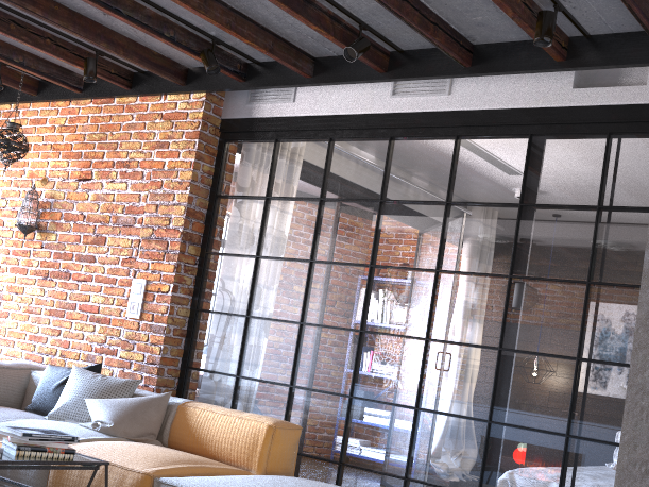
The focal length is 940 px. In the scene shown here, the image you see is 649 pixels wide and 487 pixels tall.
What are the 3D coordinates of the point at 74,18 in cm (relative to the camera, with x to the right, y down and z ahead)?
(-142, -128, 543)

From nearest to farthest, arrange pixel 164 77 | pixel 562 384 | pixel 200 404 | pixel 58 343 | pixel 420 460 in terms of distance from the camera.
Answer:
pixel 562 384 < pixel 420 460 < pixel 200 404 < pixel 164 77 < pixel 58 343

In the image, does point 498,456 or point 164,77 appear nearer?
point 498,456

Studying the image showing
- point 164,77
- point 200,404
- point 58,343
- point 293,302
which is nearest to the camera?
point 200,404

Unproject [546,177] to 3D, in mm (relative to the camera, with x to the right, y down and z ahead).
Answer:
(1135, -338, 4845)

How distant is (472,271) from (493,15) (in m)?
1.31

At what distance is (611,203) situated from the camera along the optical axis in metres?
4.62

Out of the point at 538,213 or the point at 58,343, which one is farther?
the point at 58,343

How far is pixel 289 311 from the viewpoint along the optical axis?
5.63 m

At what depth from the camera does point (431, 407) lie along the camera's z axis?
16.3 ft

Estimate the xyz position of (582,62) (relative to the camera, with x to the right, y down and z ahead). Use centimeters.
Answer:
(124, -87, 458)

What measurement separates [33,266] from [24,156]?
783 millimetres

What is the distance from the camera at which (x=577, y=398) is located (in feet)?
14.8

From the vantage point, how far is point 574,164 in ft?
15.7

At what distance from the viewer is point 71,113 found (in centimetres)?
687

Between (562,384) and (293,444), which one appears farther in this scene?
(293,444)

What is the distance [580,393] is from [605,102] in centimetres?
144

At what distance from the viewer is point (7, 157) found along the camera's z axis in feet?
21.6

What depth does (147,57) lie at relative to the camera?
19.3 feet

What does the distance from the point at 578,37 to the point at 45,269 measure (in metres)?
4.03

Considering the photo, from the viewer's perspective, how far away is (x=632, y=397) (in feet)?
2.07

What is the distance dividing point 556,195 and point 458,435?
1.33 m

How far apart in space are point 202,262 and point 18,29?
179 cm
